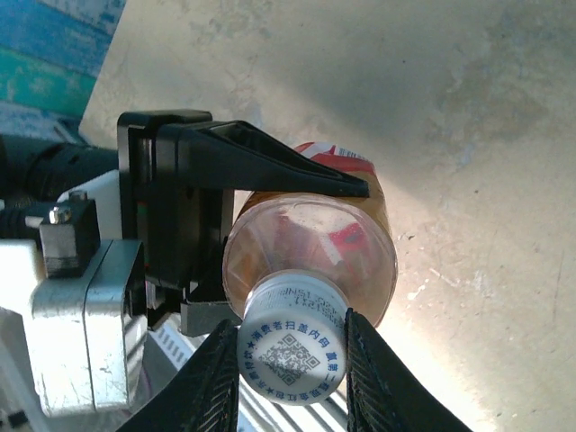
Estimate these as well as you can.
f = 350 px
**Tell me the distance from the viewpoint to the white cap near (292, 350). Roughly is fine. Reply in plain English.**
The distance from the camera to the white cap near (292, 350) comes out to 86mm.

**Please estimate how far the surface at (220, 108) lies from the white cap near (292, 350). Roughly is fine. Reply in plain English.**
Measured in 3D, the distance from the surface at (220, 108) to the white cap near (292, 350) is 400mm.

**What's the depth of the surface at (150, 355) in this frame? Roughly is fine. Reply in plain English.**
From where the picture was taken, the surface at (150, 355) is about 500mm away.

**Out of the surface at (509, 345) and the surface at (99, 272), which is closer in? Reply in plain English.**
In this photo, of the surface at (509, 345) and the surface at (99, 272), the one closer to the camera is the surface at (99, 272).

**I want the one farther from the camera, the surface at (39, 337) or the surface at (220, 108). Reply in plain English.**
Measured from the camera, the farther of the surface at (39, 337) and the surface at (220, 108) is the surface at (220, 108).

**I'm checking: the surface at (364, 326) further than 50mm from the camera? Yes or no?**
yes

